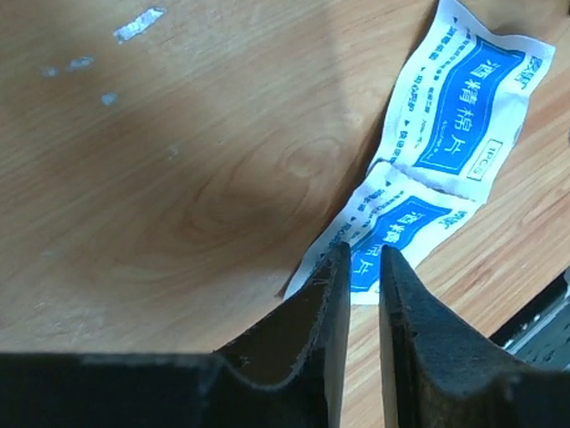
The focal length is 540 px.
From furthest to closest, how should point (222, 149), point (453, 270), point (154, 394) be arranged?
point (453, 270) > point (222, 149) > point (154, 394)

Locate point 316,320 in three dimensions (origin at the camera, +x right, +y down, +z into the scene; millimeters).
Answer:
(5, 18, 91)

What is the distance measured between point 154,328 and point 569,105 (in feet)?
0.500

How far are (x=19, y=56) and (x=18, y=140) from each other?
13 mm

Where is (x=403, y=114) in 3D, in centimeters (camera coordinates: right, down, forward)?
(2.9, -2.5, 13.0)

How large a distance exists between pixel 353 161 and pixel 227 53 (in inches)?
1.84

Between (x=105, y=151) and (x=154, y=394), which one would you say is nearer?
(x=154, y=394)

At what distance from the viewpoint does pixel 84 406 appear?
0.035 m

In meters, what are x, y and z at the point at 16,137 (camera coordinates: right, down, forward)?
(-0.041, -0.012, 0.089)

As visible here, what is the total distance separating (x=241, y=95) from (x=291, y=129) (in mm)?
16

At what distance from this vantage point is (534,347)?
30.9 centimetres

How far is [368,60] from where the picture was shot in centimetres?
11.8

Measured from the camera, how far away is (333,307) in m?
0.099

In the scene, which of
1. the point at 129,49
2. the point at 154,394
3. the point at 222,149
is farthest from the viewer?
the point at 222,149

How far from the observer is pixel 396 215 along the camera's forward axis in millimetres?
146

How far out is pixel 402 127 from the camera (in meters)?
0.132

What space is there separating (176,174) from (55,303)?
0.110ft

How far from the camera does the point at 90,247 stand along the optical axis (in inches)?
4.25

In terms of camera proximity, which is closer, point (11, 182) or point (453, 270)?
point (11, 182)

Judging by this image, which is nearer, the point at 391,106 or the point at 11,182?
the point at 11,182

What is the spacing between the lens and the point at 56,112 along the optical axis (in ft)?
0.297

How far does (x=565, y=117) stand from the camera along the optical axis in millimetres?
180

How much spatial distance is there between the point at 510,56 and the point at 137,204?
3.82 inches
